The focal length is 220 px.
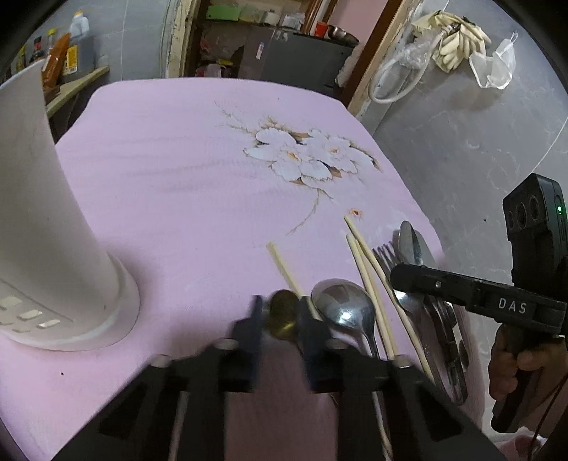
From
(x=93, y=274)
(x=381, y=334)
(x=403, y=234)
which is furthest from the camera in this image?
(x=403, y=234)

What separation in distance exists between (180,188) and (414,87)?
2.969 ft

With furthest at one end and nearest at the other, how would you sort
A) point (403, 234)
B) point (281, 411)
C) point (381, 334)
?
1. point (403, 234)
2. point (381, 334)
3. point (281, 411)

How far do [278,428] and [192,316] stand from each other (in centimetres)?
8.1

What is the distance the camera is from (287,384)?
4.15 inches

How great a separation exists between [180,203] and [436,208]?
2.474 feet

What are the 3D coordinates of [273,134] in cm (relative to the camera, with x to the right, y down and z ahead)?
(-0.8, -13.5, 23.7)

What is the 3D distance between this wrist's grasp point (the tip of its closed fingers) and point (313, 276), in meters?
0.032

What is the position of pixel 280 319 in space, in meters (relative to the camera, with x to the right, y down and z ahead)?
(0.000, 0.038, 0.112)

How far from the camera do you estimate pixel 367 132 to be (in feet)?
1.066

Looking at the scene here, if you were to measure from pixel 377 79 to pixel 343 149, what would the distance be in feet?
2.209

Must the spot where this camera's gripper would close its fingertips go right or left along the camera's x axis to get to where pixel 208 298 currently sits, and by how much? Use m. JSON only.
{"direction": "left", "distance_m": 0.042}

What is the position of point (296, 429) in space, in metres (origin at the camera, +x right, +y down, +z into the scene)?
(0.009, 0.103, 0.091)

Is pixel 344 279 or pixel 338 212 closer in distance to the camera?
pixel 344 279

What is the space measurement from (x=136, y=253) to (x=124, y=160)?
0.348 feet

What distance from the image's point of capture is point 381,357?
0.413 ft

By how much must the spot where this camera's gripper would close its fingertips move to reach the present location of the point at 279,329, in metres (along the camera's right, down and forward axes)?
(0.000, 0.010, -0.018)

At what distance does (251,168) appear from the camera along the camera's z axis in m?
0.191

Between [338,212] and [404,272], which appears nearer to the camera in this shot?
[404,272]

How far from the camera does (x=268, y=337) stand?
0.118 metres

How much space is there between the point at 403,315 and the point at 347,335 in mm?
58

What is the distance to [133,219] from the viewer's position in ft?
0.432

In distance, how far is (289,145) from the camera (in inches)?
9.15

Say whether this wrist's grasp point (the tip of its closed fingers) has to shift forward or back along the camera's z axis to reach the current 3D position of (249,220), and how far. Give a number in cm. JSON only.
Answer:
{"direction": "forward", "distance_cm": 2.8}

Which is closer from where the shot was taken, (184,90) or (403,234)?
(403,234)

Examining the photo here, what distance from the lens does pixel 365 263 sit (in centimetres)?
16.5

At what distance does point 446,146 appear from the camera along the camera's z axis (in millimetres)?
508
